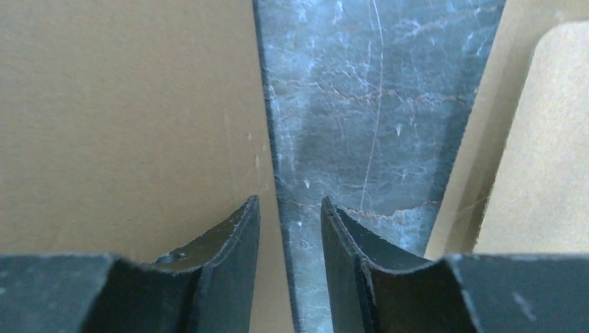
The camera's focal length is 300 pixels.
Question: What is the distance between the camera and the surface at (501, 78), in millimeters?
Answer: The camera is 120 mm from the surface at (501, 78).

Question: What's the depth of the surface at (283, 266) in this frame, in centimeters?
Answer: Approximately 17.7 cm.

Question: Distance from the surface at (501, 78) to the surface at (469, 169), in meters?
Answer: Around 0.039 m, point to point.

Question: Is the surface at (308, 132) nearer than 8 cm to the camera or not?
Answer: No.

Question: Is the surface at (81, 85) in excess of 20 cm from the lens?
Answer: No.

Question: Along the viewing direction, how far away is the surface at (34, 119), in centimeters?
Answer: Around 7.9 cm.

